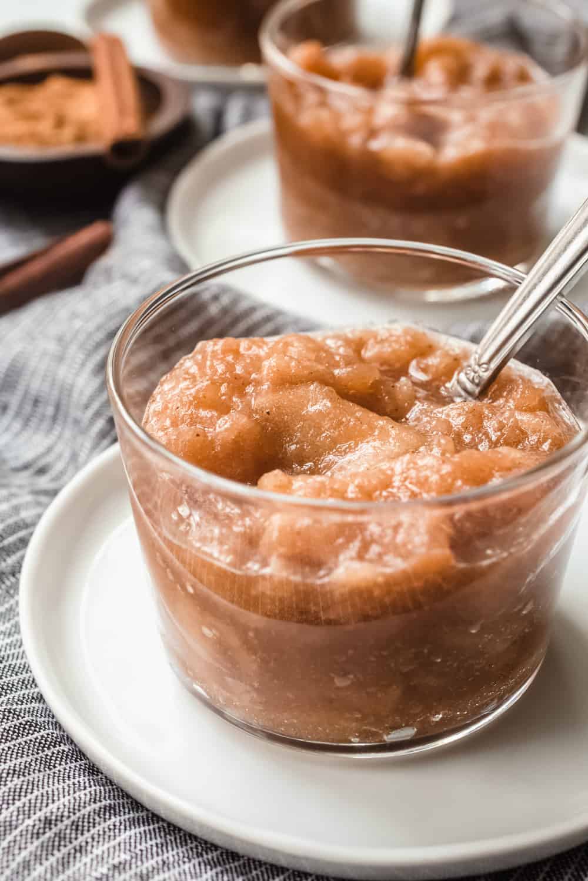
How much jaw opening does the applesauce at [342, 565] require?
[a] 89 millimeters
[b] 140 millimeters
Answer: [a] 89 millimeters
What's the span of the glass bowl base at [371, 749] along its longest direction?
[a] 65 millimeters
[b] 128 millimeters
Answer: [a] 65 millimeters
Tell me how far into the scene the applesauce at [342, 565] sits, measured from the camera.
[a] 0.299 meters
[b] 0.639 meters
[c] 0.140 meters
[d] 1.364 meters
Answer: [a] 0.299 meters
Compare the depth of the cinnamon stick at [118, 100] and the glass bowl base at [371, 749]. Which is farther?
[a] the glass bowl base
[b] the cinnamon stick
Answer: [b] the cinnamon stick
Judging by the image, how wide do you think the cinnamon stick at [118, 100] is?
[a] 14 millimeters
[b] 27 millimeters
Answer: [a] 14 millimeters
